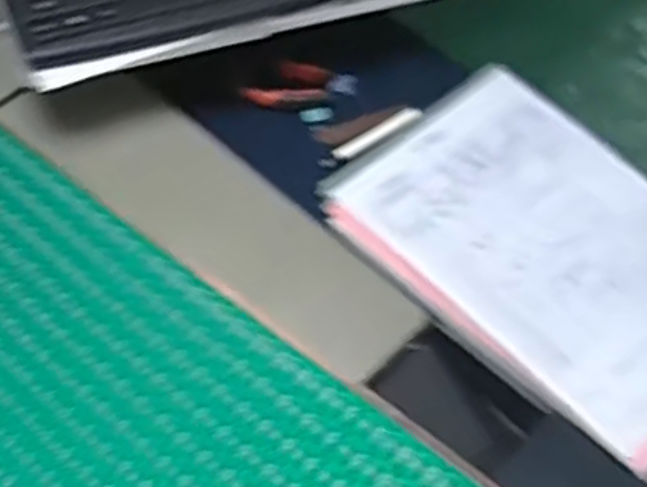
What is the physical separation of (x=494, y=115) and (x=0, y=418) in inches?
19.42

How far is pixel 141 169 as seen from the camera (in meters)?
0.751

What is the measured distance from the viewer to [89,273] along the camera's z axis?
0.536m

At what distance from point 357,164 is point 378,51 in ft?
0.422

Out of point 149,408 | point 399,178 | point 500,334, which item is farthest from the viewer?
point 399,178

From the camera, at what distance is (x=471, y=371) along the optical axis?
2.278ft

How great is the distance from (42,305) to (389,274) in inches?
10.84

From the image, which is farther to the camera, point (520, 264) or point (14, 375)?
point (520, 264)

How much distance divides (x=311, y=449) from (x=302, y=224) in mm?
293

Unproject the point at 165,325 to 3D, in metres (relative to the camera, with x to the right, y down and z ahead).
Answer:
(-0.088, 0.046, 0.504)

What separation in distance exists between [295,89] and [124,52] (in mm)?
177

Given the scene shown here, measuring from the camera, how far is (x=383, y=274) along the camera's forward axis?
0.706m

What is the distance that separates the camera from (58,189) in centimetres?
56.4

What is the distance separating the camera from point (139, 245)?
52.8cm

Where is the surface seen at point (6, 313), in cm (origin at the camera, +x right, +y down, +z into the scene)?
(-19.2, 4.2, 53.9)

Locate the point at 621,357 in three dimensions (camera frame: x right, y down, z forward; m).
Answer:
(0.217, 0.085, 0.689)

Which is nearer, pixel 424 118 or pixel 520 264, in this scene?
pixel 520 264

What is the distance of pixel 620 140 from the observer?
219.2 centimetres

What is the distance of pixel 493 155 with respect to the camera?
79.5 cm

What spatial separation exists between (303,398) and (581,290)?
324 mm

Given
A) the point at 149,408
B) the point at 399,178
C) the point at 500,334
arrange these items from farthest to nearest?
the point at 399,178 > the point at 500,334 > the point at 149,408

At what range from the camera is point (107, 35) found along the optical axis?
2.203 ft

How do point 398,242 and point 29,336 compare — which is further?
point 398,242
